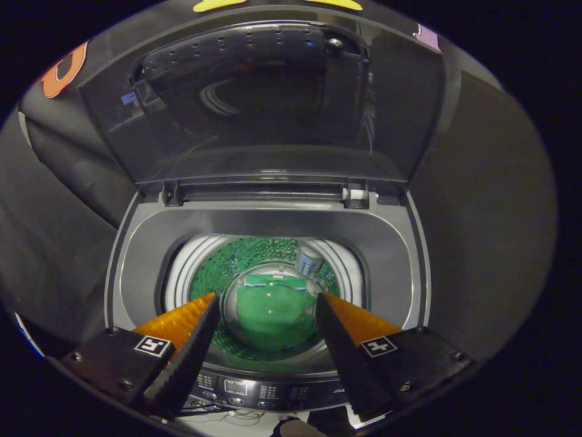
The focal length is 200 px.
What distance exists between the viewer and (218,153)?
183 millimetres

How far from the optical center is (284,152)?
185 millimetres

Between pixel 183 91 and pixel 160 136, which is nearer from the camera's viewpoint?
pixel 183 91

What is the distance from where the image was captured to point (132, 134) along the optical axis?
0.144 meters

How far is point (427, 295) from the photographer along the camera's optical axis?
0.460ft

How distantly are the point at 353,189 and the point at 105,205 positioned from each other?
945mm

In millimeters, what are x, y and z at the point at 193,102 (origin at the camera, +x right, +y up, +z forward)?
(-85, 123, 130)

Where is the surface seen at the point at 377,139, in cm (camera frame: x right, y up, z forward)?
(8.9, 8.9, 16.6)

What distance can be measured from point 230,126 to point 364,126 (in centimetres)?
12.7

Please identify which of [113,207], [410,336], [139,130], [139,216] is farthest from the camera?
[113,207]

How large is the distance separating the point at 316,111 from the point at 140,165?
21.5cm

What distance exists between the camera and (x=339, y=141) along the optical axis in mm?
174

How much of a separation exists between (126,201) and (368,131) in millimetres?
948

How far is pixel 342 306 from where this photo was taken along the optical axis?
0.412ft

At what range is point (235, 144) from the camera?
177 millimetres

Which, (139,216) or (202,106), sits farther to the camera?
(139,216)

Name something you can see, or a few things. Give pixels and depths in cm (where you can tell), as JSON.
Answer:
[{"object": "washing machine", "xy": [266, 225]}, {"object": "lid", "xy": [266, 104], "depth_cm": 14.1}]

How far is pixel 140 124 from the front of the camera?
13.6 cm
